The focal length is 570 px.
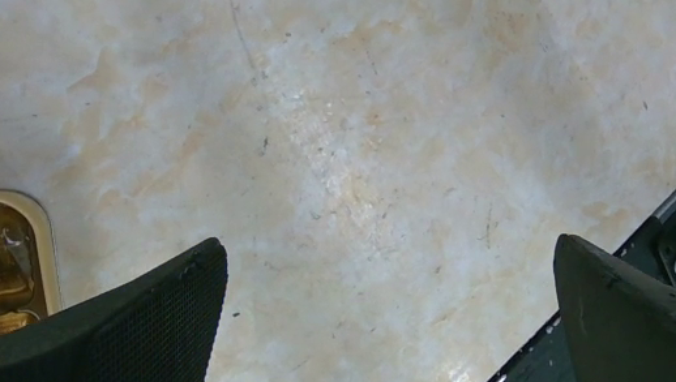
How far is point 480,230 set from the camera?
39.4cm

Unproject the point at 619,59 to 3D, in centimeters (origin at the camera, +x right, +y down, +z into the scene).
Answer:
(23.3, -10.9, 44.5)

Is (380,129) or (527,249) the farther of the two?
(527,249)

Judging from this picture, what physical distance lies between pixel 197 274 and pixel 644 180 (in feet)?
1.464

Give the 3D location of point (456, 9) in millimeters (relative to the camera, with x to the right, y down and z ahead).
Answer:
(81, -124, 377)

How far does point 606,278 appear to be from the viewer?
4.36 inches

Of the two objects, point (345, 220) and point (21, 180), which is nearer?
point (21, 180)

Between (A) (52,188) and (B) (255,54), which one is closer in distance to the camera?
(A) (52,188)

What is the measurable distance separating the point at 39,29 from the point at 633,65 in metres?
0.429

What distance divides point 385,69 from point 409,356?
18.9 centimetres

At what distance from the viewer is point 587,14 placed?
16.84 inches

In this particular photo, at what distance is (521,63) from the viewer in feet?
1.320

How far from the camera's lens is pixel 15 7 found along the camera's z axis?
0.277 meters

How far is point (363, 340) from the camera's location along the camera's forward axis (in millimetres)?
360

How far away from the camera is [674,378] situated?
0.275 feet

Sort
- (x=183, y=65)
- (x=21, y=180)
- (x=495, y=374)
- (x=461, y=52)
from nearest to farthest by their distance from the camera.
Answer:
(x=21, y=180)
(x=183, y=65)
(x=461, y=52)
(x=495, y=374)

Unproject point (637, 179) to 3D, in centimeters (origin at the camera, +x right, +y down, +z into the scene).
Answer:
(25.6, -1.0, 46.0)

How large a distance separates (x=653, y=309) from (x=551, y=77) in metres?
0.358

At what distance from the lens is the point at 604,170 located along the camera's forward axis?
44.2 cm

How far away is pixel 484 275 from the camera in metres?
0.397

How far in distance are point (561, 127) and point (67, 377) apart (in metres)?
0.408

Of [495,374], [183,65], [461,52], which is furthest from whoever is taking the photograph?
[495,374]

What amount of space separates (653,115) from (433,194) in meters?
0.237
